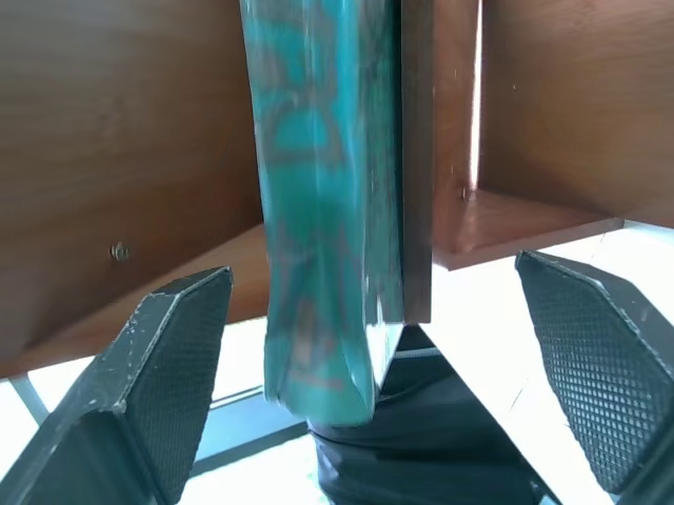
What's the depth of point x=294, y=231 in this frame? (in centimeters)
Its depth is about 9.4 cm.
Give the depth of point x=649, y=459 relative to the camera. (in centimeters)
Its depth is about 6.4 cm.
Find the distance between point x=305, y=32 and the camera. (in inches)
It's about 3.3 in away.
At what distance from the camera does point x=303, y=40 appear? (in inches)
It's 3.3 in away.
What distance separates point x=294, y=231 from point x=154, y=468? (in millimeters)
I get 52 mm.
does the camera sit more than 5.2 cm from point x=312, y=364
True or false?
true
